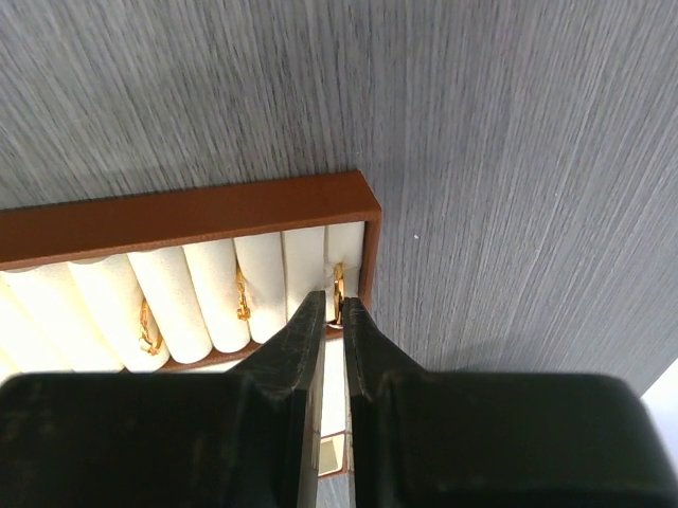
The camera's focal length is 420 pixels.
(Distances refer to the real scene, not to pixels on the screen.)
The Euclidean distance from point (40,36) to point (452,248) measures 6 in.
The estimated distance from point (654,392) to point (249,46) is 21 in.
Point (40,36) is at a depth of 4 in.
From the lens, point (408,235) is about 7 in away.
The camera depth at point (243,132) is 5 in.
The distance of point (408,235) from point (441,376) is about 5 in.
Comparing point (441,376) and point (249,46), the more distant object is point (249,46).
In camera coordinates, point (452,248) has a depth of 7 in.
